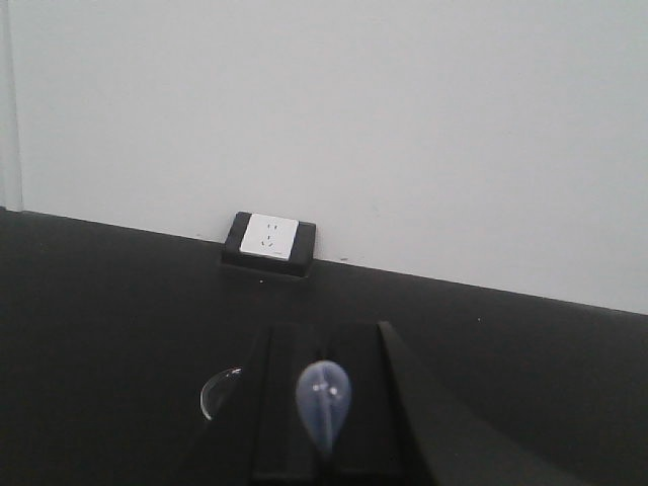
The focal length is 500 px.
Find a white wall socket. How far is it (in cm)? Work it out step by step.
Pixel: (268, 237)
Opposite edges: (245, 232), (293, 240)
Size in pixels = √((293 - 245)² + (240 - 232)²) = 49 px
Real size ≈ 8.3 cm
Depth = focal length × real size / size in pixels = 500 × 8.3 / 49 = 84.7 cm
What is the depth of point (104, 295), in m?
0.69
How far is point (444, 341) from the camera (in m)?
0.68
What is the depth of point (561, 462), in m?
0.50
